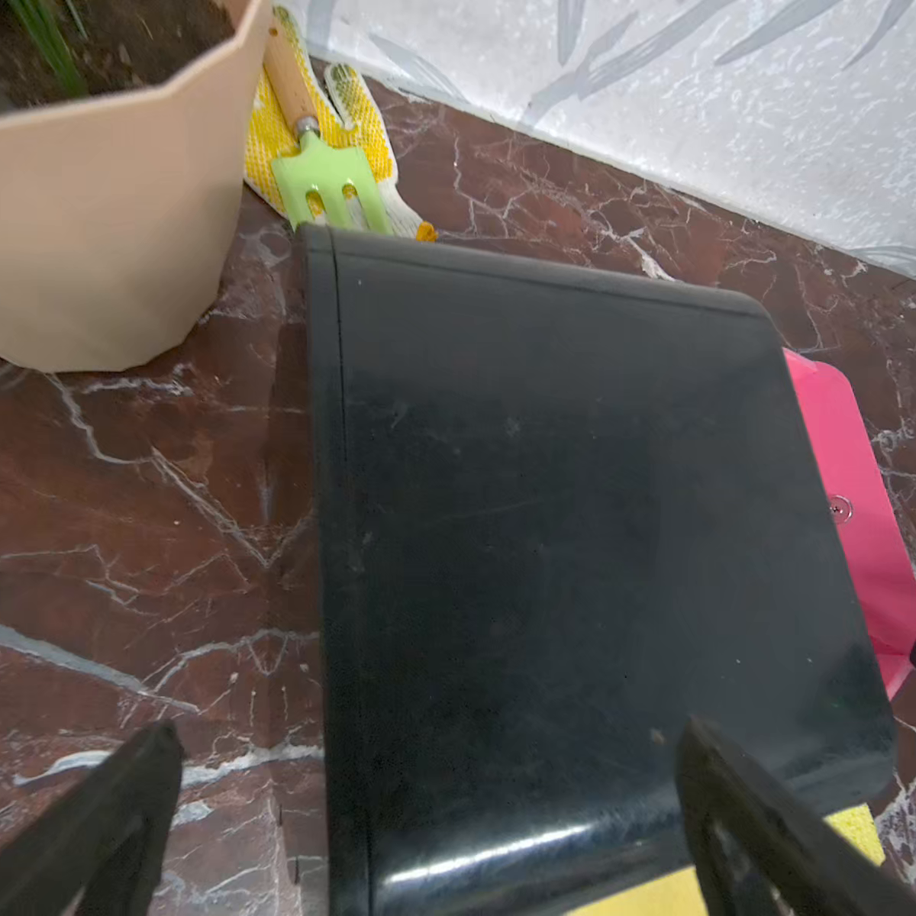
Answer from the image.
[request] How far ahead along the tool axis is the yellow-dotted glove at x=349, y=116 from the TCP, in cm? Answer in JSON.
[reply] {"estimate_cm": 40.0}
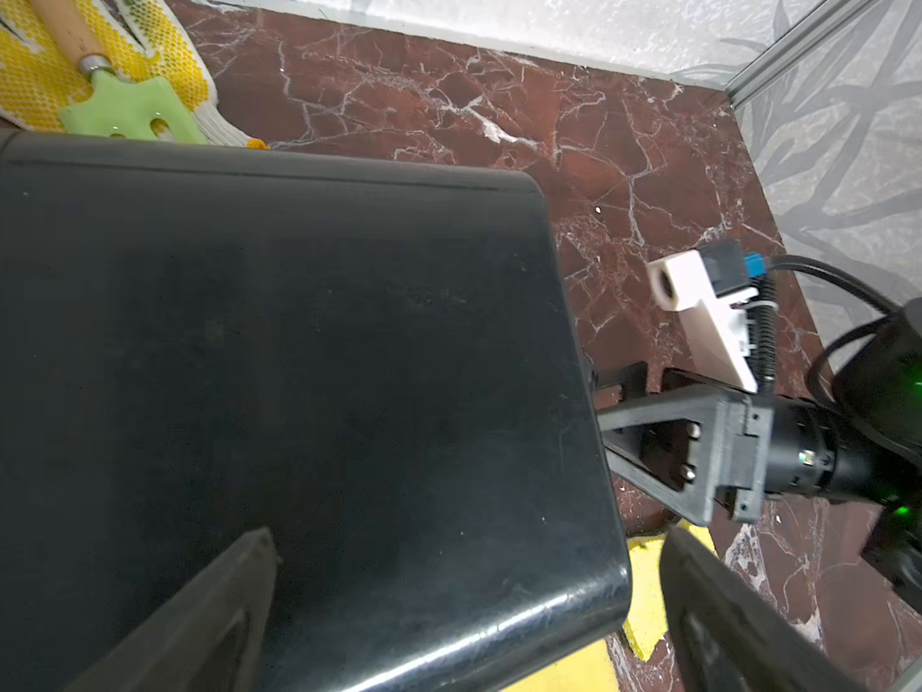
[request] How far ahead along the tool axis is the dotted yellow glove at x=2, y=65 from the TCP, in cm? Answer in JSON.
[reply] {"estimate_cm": 25.1}
